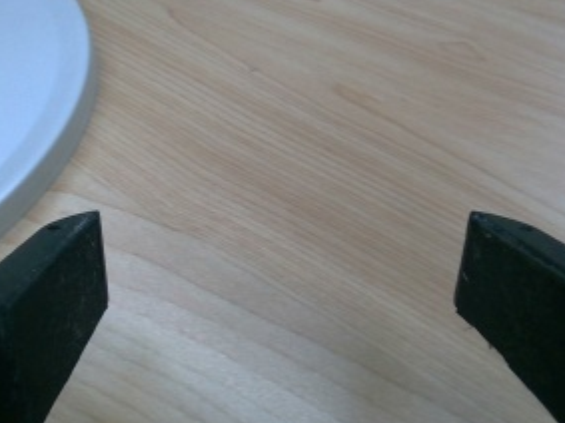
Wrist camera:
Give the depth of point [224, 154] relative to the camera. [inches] 6.4
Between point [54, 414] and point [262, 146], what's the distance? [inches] 4.3
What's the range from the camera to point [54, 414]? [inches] 4.4
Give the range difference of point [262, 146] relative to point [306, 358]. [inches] 1.5
